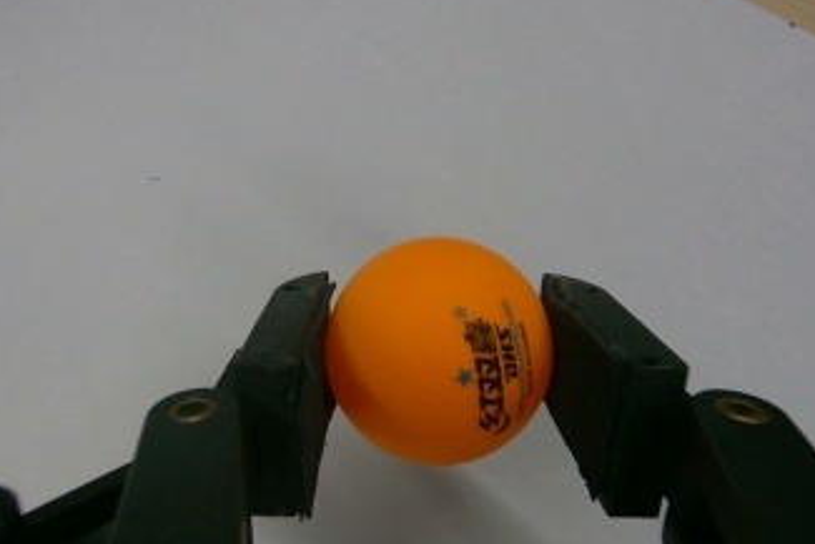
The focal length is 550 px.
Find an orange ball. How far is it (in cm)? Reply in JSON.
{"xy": [440, 342], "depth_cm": 7.3}
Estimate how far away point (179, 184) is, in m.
0.172
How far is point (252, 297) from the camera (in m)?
0.157
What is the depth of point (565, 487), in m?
0.142
